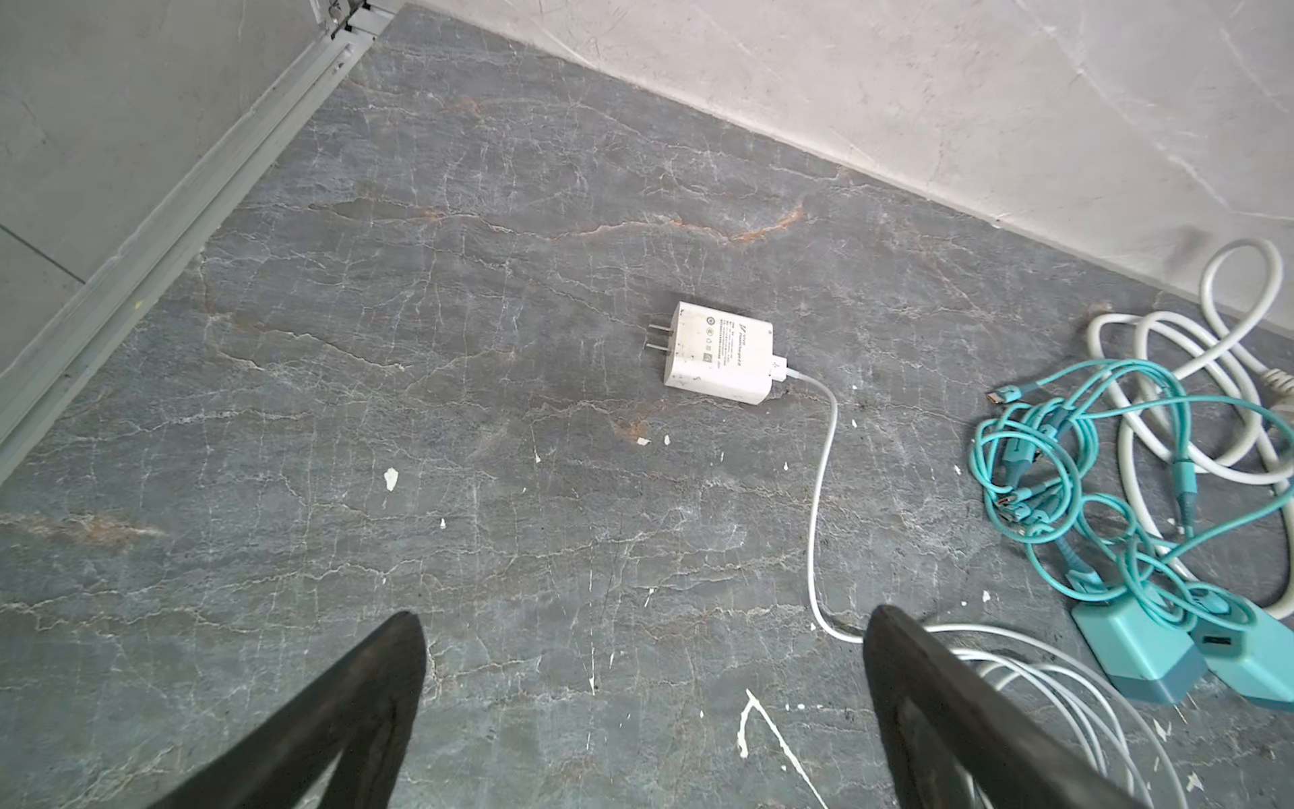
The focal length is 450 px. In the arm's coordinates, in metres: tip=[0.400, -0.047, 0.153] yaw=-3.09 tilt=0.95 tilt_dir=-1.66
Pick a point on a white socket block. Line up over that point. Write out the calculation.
White socket block: pixel (721, 361)
Where the gripper would land: (588, 635)
Error right in the picture ≈ 0.066 m
Error up in the picture ≈ 0.129 m
Picture right, in the arm's axes = (cos(yaw), sin(yaw)) = (cos(-3.09), sin(-3.09)) = (-0.999, -0.052)
Picture up, in the arm's axes = (-sin(yaw), cos(yaw)) = (0.052, -0.999)
Move = error right × picture right + error up × picture up = 0.066 × (-0.999, -0.052) + 0.129 × (0.052, -0.999) = (-0.059, -0.132) m
New position = tip + move = (0.400, -0.047) + (-0.059, -0.132) = (0.341, -0.179) m
Distance to move = √((-0.059)² + (-0.132)²) = 0.145 m
Lined up to begin with (within 0.02 m)? 0.145 ≥ 0.02, so no
